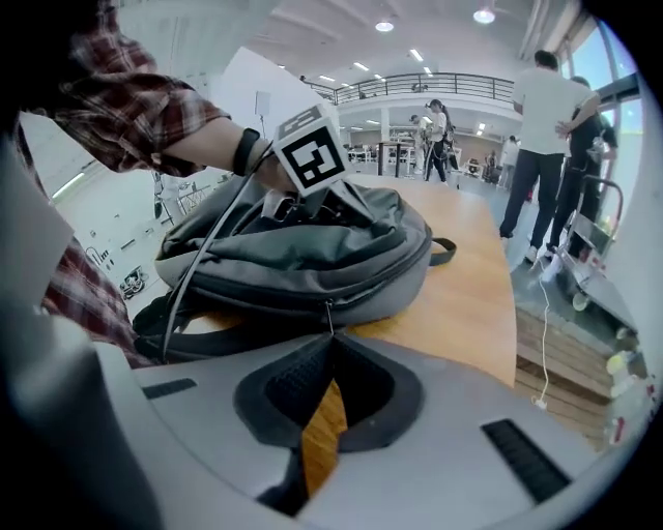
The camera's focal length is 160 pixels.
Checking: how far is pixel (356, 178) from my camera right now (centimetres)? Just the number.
89.3
